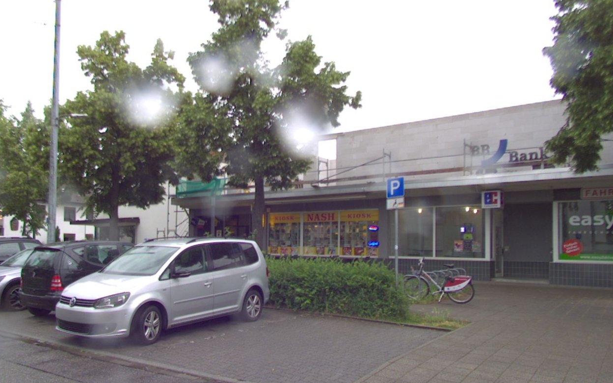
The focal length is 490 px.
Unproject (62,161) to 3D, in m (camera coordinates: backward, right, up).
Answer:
(-19.17, -10.05, 1.25)

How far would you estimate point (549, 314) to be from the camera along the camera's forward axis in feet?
36.5

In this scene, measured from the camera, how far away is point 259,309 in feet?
31.5

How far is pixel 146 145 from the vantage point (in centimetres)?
2033

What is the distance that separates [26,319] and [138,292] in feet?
13.0

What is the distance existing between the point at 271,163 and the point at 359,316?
6.78 metres

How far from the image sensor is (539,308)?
12.0 metres

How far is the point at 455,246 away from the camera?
2032 centimetres

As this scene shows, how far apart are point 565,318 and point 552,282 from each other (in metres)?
8.57

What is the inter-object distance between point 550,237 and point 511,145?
3.86 metres

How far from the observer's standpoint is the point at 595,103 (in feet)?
38.7

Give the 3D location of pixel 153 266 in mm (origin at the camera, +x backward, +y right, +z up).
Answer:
(-9231, -2992, -1410)

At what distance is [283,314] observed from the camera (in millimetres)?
10677

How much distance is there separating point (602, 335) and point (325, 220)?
15.3 meters

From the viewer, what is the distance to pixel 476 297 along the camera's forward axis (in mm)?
14304

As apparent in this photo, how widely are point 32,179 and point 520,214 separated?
26.0 metres

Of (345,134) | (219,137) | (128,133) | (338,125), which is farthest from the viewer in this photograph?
(345,134)

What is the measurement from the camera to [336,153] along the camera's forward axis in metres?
22.8

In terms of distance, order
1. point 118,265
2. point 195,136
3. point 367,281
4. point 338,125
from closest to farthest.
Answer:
point 118,265, point 367,281, point 195,136, point 338,125

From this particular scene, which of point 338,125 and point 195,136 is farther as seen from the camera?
point 338,125

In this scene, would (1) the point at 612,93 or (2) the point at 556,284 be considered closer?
(1) the point at 612,93

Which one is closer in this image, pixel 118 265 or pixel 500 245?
pixel 118 265

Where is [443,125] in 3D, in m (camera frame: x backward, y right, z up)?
(-20.45, 5.27, 2.48)
